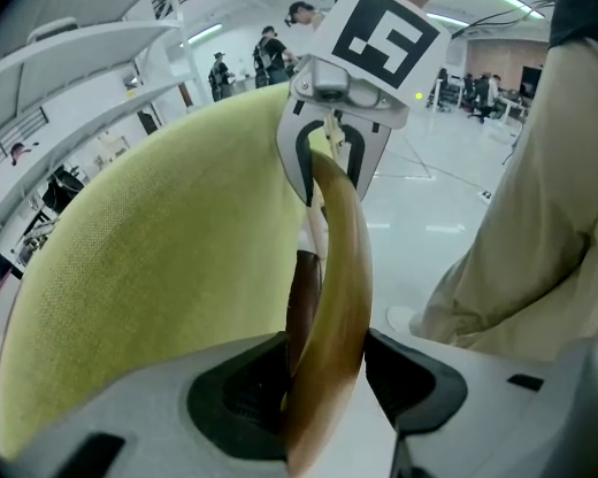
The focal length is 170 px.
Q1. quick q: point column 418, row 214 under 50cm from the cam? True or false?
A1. False.

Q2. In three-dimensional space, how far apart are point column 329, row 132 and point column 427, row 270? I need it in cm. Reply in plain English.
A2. The estimated distance from point column 427, row 270 to point column 329, row 132 is 119.9cm.

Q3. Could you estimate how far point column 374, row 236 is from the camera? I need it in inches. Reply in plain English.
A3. The camera is separated from point column 374, row 236 by 37.9in.

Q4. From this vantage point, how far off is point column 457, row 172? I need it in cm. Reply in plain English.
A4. The depth of point column 457, row 172 is 116.9cm.

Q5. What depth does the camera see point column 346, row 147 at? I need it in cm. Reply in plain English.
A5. Along the camera's viewing axis, point column 346, row 147 is 177.3cm out.

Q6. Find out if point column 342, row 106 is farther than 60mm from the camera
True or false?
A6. True.

